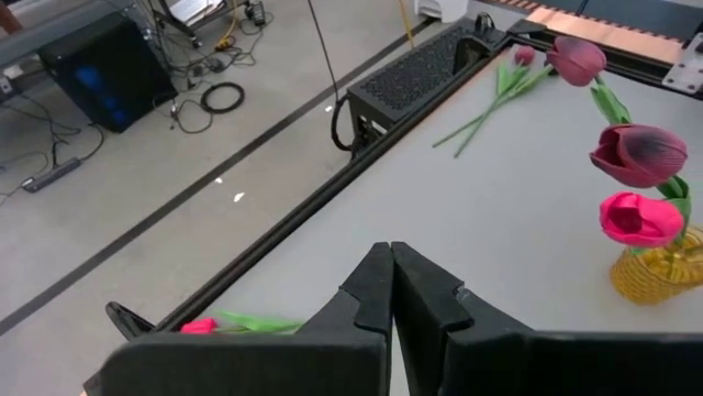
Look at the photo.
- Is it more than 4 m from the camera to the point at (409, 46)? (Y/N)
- N
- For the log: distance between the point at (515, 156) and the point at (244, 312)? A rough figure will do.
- 0.5 m
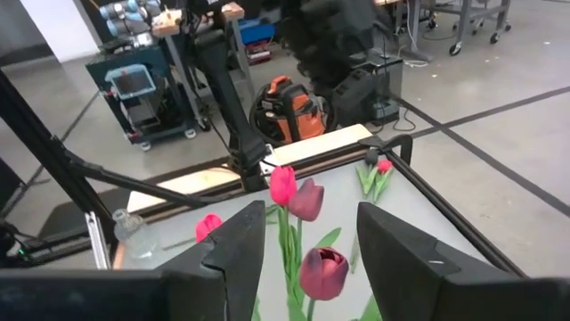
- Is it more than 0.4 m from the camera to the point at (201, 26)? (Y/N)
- Y
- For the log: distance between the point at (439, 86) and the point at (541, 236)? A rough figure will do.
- 1.8 m
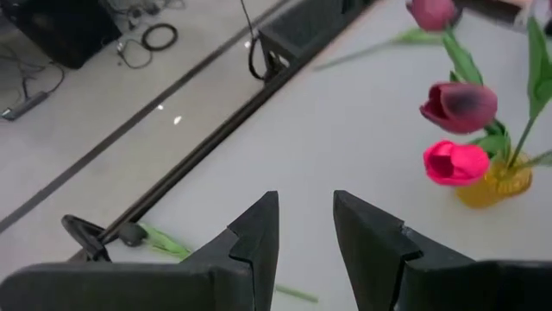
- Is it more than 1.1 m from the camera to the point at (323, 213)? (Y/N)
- N
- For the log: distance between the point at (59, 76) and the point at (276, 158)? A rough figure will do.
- 2.3 m
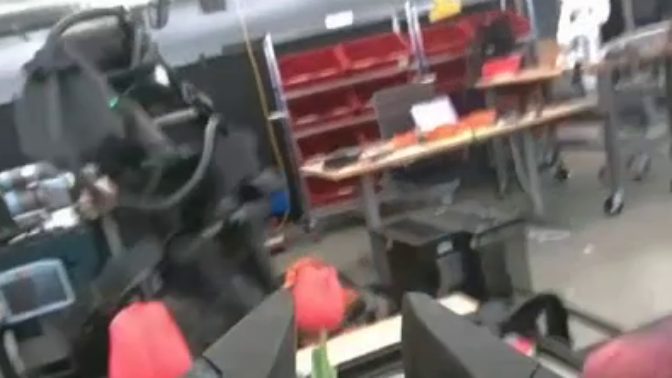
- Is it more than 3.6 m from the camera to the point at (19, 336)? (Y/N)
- N
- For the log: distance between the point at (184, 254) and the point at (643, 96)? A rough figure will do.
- 4.5 m
